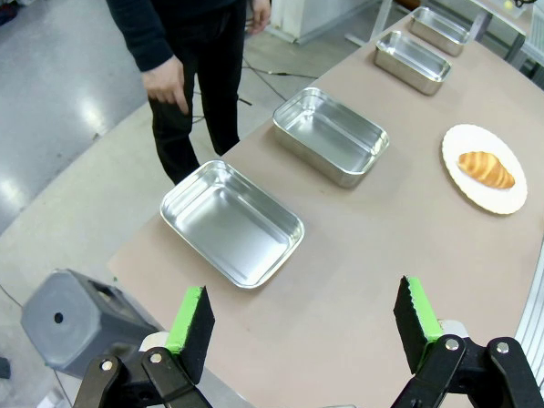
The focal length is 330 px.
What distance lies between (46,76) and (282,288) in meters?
2.544

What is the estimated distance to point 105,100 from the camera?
184.3 cm

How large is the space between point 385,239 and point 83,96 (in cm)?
210.6

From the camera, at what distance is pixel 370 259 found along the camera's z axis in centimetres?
49.1

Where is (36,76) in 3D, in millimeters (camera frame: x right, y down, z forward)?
(-1821, -976, 1963)

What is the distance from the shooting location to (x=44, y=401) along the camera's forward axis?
972mm

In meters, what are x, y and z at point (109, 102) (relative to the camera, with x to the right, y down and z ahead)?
(-1.017, -0.634, 1.837)

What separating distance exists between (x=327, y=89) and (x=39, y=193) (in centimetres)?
165.1

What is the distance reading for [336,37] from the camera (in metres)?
2.241

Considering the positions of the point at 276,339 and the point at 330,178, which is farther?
the point at 330,178

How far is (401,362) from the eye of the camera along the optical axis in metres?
0.413

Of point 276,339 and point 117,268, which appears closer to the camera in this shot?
point 276,339

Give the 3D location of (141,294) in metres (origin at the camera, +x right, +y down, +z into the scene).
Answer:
(-0.188, 0.130, 0.441)

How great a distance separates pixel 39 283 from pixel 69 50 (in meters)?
1.879

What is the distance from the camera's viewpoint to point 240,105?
6.032 feet

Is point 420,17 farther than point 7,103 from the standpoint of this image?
No

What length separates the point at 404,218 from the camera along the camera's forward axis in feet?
1.739

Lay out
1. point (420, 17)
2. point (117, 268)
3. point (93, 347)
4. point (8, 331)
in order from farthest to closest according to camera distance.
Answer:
point (8, 331) → point (420, 17) → point (93, 347) → point (117, 268)

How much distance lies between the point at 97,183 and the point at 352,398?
63.23 inches

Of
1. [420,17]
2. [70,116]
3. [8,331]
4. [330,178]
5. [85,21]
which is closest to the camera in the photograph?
[330,178]

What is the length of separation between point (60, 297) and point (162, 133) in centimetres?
66.9

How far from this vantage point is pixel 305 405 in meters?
0.382

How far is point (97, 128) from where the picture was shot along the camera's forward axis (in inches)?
68.36
